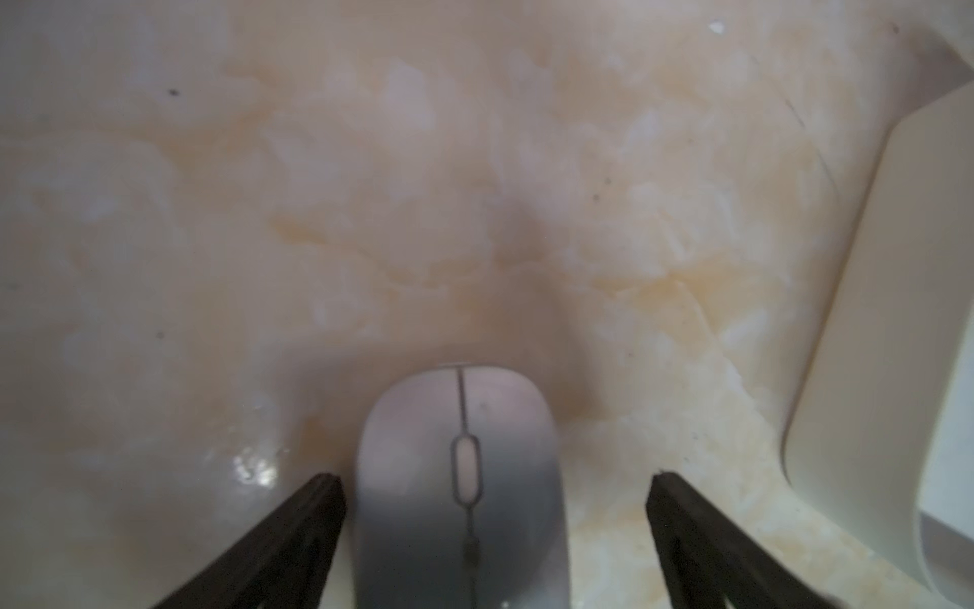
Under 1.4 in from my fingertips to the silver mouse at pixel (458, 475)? Yep
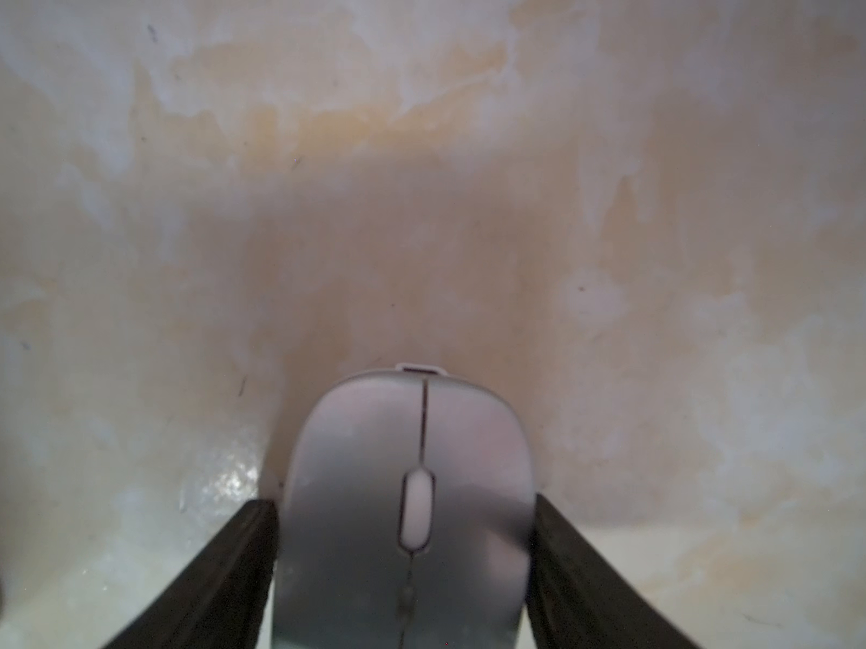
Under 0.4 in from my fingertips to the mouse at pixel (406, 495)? Nope
